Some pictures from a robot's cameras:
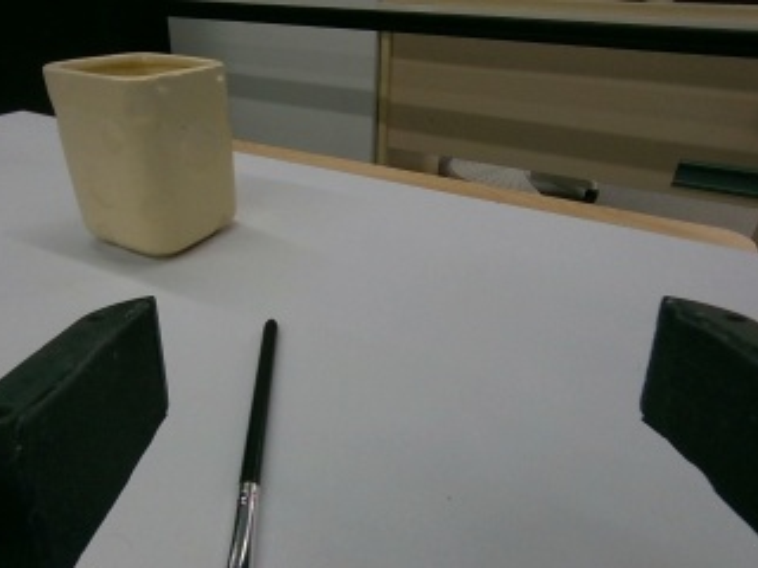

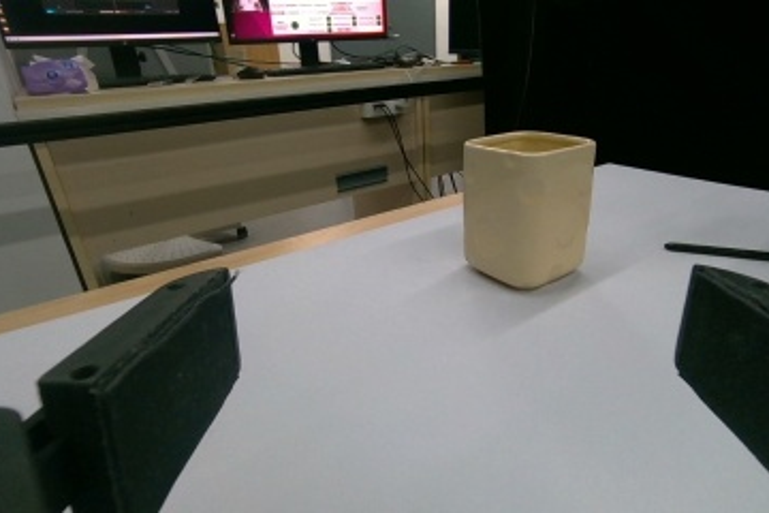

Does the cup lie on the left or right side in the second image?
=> Right.
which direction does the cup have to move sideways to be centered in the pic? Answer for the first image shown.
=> Right.
